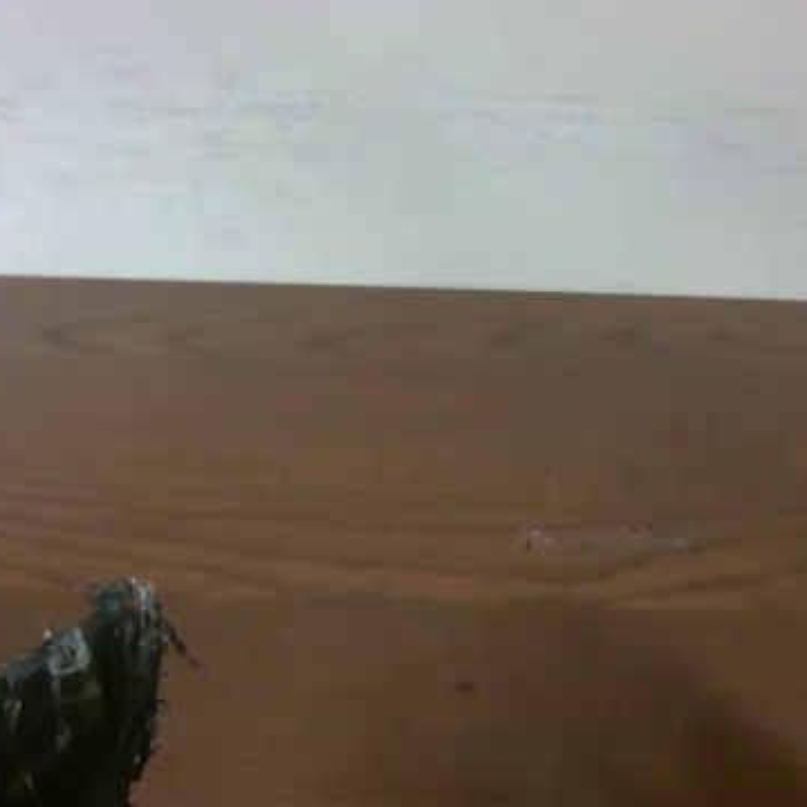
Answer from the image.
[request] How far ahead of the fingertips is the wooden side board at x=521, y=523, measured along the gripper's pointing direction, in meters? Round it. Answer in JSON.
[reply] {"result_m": 0.24}
